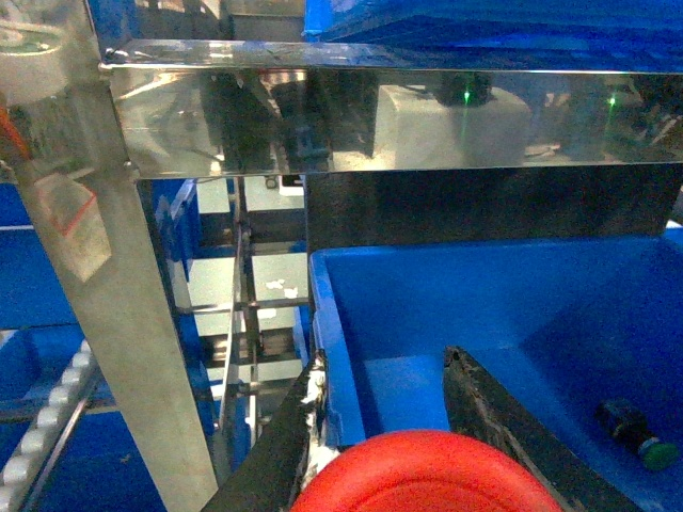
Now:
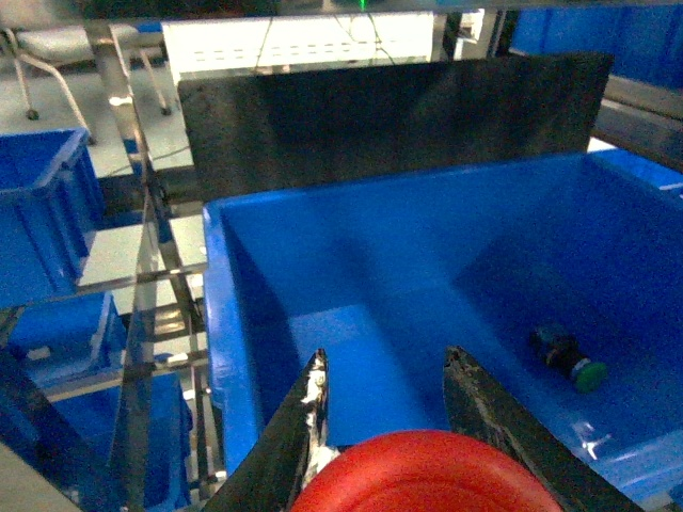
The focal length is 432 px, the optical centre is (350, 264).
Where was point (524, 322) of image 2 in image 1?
[590, 392]
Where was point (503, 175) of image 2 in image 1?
[578, 250]
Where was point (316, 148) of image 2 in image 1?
[411, 214]
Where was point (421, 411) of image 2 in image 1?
hidden
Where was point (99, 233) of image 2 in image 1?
[197, 263]
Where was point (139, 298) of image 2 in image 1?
[233, 326]
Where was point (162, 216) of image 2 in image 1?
[248, 252]
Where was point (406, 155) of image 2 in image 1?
[489, 225]
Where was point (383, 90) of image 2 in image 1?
[475, 169]
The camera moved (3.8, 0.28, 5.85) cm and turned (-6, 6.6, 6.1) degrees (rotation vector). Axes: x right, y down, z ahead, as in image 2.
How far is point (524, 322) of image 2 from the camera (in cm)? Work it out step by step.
In image 1: (590, 392)
Lens distortion: small
Corrected for the turn = (590, 392) rotated by (6, -6.6, -6.1) degrees = (533, 317)
Disparity in x = 533 − 524 = 9 px, too small to triangulate
Depth ≈ 52.3 cm
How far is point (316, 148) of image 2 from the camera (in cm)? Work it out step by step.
In image 1: (411, 214)
Lens distortion: small
Corrected for the turn = (411, 214) rotated by (6, -6.6, -6.1) degrees = (353, 164)
Disparity in x = 353 − 316 = 37 px
Pixels from centre = 353 − 350 = 3 px
Depth = (focal length × move right − pixels from centre × move ahead) / disparity = (432 × 3.8 − 3 × 5.85) / 37 = (1641.6 − 17.55) / 37 = 1624.05 / 37 = 43.9 cm
